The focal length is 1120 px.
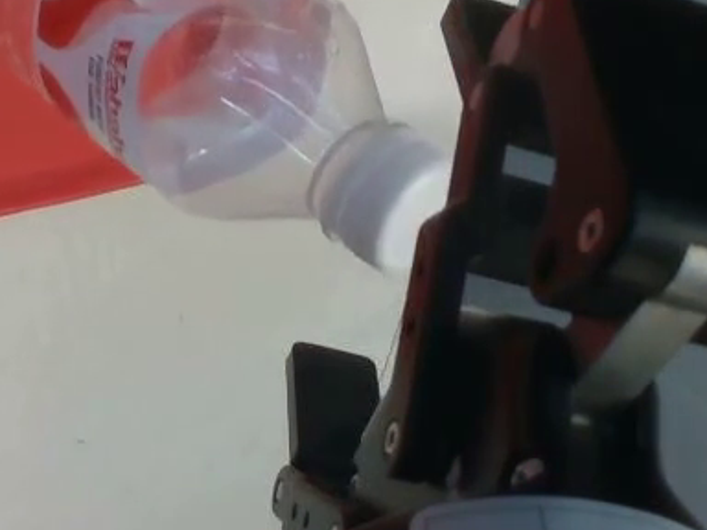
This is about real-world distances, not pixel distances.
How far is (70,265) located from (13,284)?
3.1cm

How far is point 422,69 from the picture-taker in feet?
2.113

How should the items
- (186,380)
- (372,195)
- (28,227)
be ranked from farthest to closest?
(186,380) → (28,227) → (372,195)

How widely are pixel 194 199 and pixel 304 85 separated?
0.043 metres

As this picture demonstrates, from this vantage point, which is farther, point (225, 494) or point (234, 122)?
point (225, 494)

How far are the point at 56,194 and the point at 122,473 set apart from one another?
232 mm

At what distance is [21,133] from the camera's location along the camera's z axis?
18.20 inches

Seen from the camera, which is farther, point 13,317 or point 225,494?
point 225,494

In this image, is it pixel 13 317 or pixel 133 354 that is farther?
pixel 133 354

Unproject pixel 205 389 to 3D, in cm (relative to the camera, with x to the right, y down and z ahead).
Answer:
(-8.9, 7.4, 66.3)

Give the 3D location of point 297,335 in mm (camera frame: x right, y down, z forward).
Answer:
(-35, 45, 704)

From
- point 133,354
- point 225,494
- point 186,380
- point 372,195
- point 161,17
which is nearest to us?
point 372,195

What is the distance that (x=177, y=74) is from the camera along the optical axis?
0.275m

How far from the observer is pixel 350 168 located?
26.2 centimetres

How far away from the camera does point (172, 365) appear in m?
0.627

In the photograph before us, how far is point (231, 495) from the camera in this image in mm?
752

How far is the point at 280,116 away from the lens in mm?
269

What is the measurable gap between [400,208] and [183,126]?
60mm

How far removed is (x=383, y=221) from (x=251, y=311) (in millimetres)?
403

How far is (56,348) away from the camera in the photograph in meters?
0.551

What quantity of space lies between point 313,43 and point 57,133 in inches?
9.00

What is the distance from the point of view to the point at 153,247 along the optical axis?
0.563m

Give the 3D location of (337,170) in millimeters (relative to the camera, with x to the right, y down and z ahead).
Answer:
(-4, -22, 264)
